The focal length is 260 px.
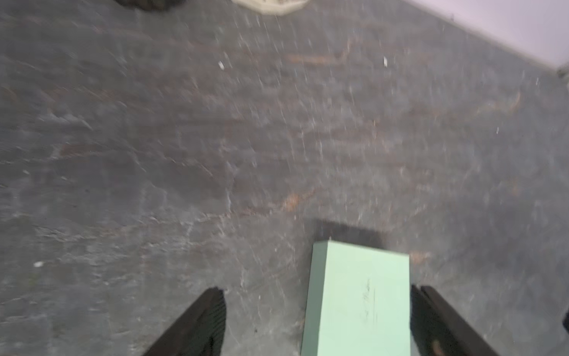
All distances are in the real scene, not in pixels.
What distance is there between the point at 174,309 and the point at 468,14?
64.3 centimetres

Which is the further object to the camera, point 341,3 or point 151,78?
point 341,3

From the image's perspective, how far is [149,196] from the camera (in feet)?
0.775

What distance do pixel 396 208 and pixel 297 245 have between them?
132 millimetres

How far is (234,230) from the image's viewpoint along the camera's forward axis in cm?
24.8

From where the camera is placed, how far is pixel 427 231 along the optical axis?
0.309m

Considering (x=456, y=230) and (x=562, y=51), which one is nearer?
(x=456, y=230)

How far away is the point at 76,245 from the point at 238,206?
0.120m

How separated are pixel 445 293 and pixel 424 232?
0.224 ft

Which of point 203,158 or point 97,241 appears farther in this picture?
point 203,158

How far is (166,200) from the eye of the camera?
0.239m

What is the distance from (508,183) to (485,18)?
1.067 feet

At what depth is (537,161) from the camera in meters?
0.415

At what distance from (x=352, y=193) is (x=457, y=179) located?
179 mm

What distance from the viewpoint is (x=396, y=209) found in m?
0.304

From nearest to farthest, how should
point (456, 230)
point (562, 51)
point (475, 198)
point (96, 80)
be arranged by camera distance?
point (96, 80) < point (456, 230) < point (475, 198) < point (562, 51)

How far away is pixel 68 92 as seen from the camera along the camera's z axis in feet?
0.779

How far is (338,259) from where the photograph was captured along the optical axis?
231 millimetres

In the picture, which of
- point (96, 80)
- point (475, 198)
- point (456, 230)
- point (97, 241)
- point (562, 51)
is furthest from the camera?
point (562, 51)

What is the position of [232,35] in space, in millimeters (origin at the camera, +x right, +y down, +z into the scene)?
(-59, -155, 296)

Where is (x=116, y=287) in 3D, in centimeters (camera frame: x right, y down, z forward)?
(-12.4, 7.6, 21.6)

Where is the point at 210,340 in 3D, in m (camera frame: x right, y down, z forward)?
(-0.023, 0.049, 0.092)

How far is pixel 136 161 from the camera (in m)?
0.239
